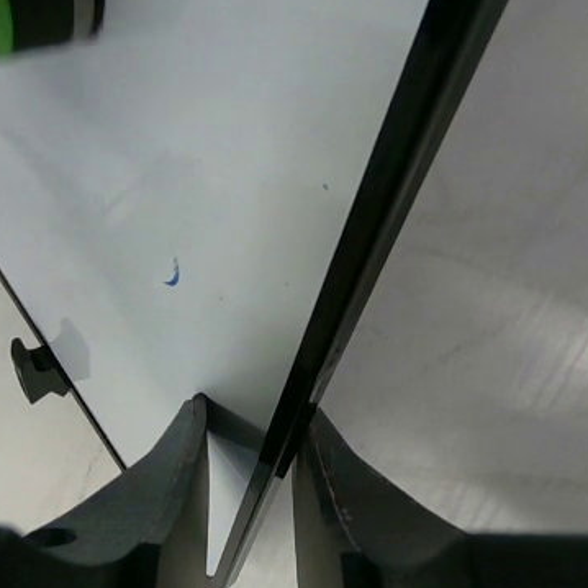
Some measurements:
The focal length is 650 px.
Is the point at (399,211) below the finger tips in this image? No.
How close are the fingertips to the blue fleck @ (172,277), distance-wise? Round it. It's 4 cm.
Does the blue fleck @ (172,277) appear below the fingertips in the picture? No.
